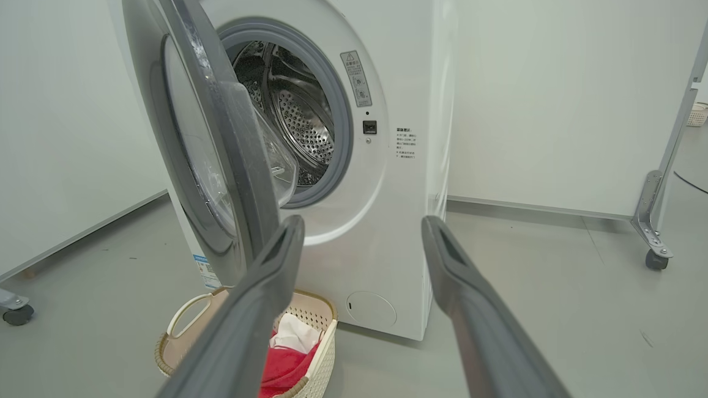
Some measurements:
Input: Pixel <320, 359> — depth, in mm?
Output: 473 mm.
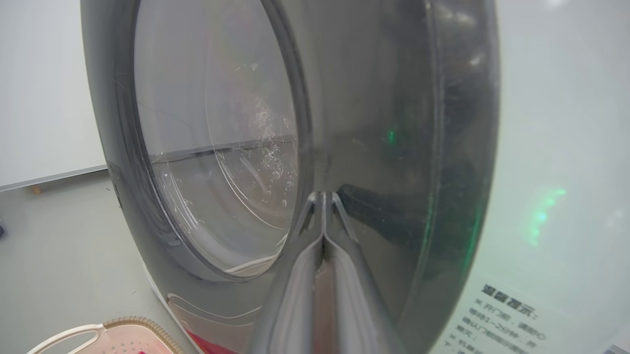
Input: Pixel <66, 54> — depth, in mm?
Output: 722 mm.
